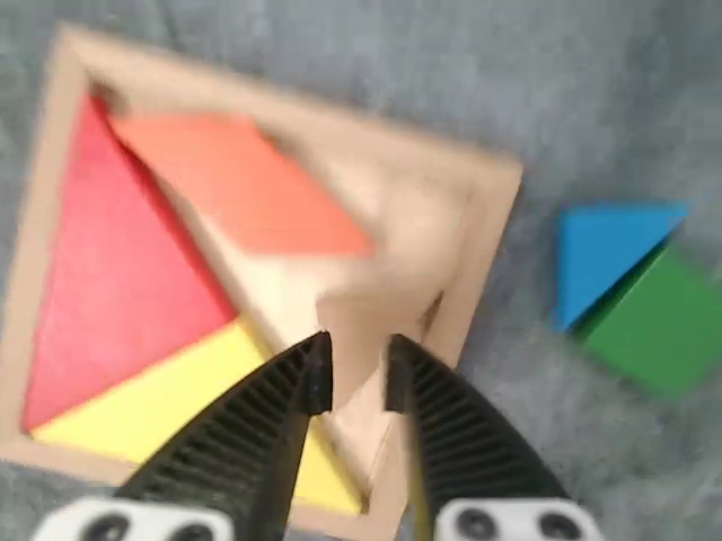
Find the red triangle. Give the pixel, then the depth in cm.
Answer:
[120, 272], 13.7 cm

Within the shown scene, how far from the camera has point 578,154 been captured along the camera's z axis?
0.479 ft

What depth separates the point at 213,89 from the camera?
0.430ft

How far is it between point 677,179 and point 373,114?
0.090 metres

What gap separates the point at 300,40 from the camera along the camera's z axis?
13.8 centimetres

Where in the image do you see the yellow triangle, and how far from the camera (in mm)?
[170,407], 145 mm

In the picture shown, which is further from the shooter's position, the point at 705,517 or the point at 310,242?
the point at 705,517

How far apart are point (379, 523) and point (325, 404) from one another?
0.198 ft

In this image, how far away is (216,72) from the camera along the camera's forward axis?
0.453 ft

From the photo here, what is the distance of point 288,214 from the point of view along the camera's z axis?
0.142m

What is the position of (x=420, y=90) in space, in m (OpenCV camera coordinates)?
(0.013, -0.050, 0.142)

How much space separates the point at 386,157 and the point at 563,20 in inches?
2.43

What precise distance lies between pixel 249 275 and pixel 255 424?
0.060 m

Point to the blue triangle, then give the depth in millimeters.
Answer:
[609,253], 143 millimeters

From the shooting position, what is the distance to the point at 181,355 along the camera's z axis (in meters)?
0.142

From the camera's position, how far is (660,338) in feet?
0.485

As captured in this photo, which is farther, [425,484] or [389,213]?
[389,213]

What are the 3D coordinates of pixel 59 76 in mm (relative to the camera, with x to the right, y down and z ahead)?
(-80, -50, 129)

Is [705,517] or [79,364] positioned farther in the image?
[705,517]

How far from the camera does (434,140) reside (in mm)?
143
